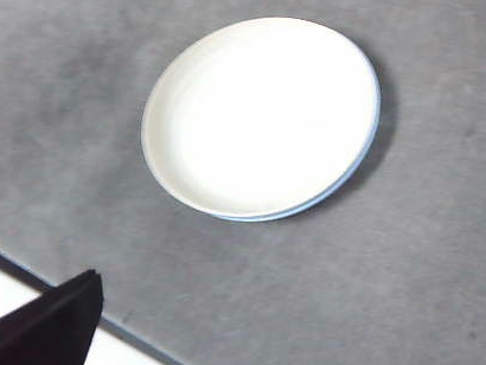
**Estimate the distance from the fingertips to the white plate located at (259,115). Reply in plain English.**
The white plate sits 0.367 m from the gripper's fingertips.

